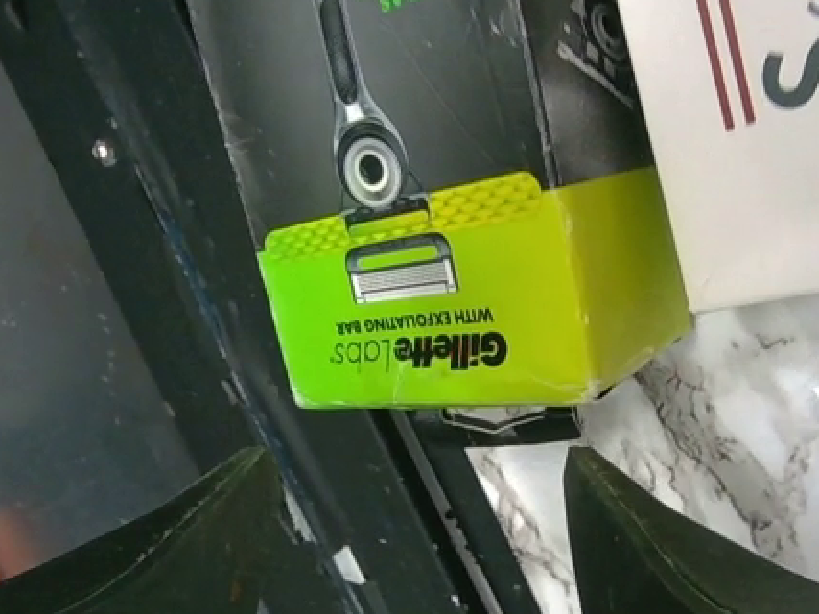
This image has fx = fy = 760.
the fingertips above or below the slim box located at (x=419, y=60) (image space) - below
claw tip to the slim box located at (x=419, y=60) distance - 83 millimetres
